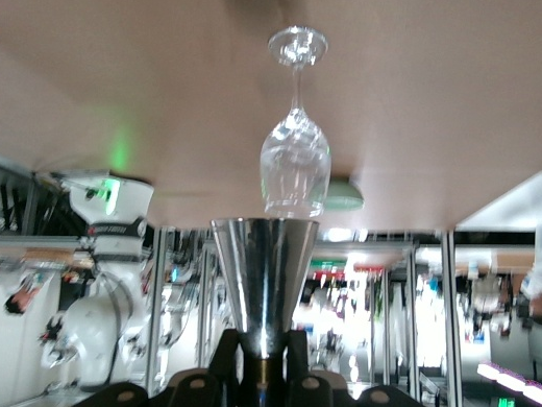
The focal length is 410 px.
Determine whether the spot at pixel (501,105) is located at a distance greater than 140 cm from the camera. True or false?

False.

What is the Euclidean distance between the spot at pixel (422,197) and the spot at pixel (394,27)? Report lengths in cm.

75.8

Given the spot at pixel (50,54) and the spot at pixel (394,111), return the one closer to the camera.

spot at pixel (50,54)

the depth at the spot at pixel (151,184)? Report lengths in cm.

107.6

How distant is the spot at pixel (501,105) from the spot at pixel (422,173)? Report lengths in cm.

32.7

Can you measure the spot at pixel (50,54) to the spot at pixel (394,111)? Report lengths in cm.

47.6

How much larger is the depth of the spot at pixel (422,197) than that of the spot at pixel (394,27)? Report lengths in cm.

67.8

